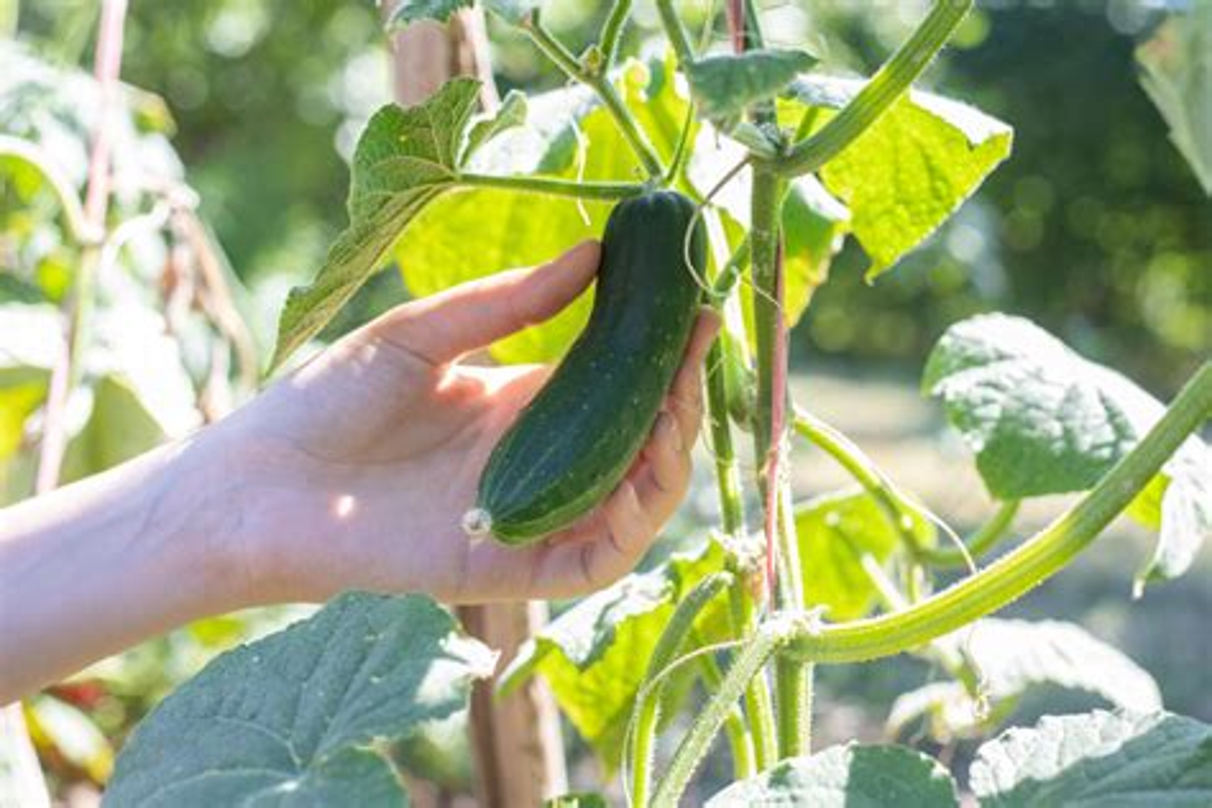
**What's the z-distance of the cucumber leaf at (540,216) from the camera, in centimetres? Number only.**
102.7

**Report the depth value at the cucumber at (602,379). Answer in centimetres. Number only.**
84.4

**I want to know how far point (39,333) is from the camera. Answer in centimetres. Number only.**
121.1

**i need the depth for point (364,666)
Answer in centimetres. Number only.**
72.5

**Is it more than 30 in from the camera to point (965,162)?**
yes

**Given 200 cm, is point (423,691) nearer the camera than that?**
yes

